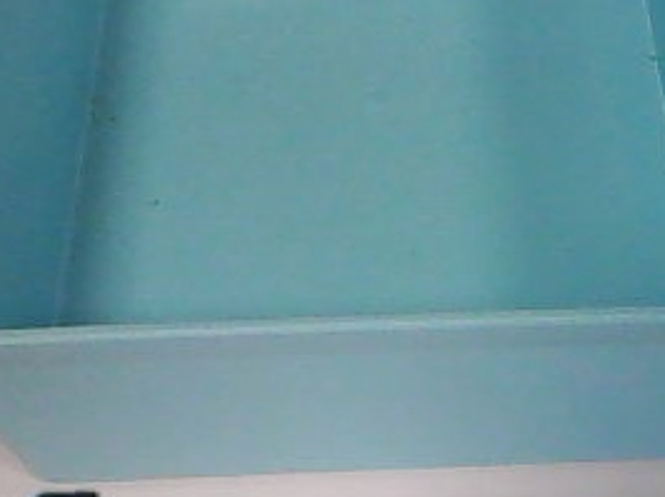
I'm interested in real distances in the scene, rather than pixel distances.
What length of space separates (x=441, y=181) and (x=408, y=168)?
0.044 ft

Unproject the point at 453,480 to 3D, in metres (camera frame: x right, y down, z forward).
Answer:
(0.039, 0.074, 0.389)

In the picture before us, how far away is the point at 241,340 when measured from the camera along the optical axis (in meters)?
0.307

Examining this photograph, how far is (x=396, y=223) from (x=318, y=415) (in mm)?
107

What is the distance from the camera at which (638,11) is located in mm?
486

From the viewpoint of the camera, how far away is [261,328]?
30.3 cm

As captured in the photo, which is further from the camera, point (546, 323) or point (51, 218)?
point (51, 218)

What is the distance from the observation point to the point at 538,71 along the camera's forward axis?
0.473 metres

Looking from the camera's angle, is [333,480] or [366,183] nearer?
[333,480]

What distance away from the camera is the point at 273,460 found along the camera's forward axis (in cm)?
38.4

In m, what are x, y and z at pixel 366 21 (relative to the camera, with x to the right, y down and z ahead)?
(0.014, -0.091, 0.495)

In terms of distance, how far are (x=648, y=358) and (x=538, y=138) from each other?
0.155m

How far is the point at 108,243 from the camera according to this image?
1.446ft

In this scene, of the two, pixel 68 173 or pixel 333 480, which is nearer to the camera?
pixel 333 480

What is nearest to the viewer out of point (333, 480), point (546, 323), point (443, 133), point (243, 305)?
point (546, 323)

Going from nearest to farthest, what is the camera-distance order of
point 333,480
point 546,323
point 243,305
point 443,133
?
1. point 546,323
2. point 333,480
3. point 243,305
4. point 443,133

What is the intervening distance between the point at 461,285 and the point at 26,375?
0.517 ft

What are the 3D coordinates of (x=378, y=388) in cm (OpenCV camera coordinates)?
(1.3, 3.8, 33.5)

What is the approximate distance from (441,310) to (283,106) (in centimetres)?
10.8

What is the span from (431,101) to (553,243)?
0.079 metres

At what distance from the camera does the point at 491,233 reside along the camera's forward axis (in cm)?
43.3

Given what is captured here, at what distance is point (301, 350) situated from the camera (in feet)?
1.022

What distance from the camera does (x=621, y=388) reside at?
335 mm
